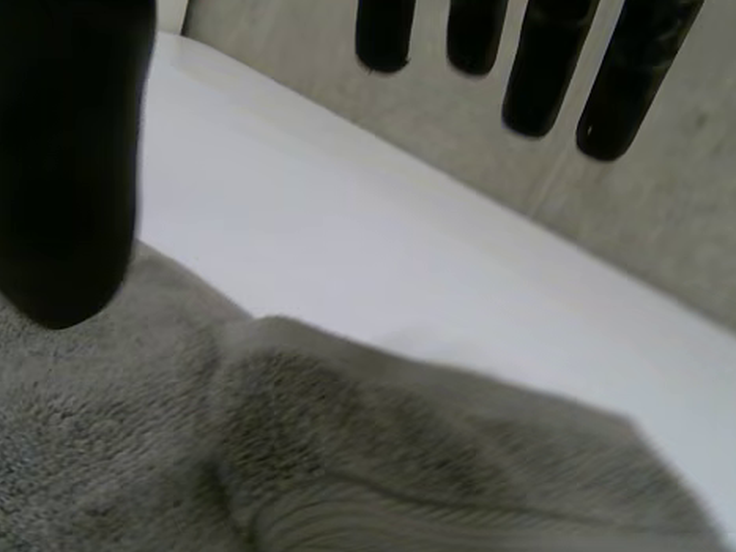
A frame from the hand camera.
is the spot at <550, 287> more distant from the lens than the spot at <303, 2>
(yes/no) no
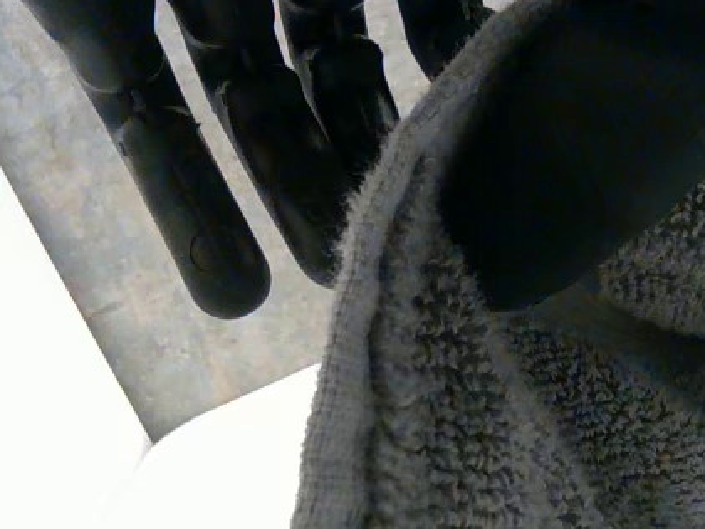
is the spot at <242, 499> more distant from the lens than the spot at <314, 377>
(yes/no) no
